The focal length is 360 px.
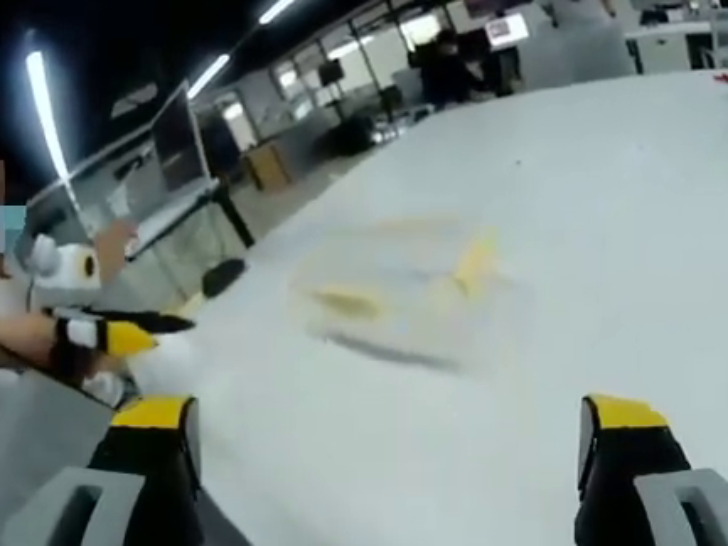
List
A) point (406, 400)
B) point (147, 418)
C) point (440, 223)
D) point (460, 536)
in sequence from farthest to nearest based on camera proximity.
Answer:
point (440, 223) → point (406, 400) → point (460, 536) → point (147, 418)

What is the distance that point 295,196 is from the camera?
403.4 cm

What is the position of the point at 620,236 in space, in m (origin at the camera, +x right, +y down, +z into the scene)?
(0.244, -0.028, 0.276)

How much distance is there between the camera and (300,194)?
398.6cm

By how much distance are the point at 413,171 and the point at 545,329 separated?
0.528 metres

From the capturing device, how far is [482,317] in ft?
0.940

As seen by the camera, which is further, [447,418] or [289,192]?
[289,192]

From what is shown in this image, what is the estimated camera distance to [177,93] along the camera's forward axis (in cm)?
64.7

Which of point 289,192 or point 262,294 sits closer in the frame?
point 262,294

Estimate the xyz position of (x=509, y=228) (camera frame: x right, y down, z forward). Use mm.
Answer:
(165, -48, 379)

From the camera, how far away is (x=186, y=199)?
28.44 inches

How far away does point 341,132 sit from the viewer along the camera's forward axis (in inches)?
184.18

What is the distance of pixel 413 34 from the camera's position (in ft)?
13.612

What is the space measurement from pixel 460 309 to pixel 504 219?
0.508ft

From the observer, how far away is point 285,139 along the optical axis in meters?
4.638

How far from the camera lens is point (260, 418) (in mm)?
295

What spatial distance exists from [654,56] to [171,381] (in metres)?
3.238

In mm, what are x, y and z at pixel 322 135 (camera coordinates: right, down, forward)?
(-601, -1919, 4748)

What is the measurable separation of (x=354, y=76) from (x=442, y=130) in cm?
434.8

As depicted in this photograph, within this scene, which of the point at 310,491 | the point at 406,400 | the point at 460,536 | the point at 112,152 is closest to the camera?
the point at 460,536

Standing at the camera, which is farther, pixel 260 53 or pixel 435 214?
pixel 260 53

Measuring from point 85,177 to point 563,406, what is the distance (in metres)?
6.038

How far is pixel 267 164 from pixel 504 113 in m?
4.379
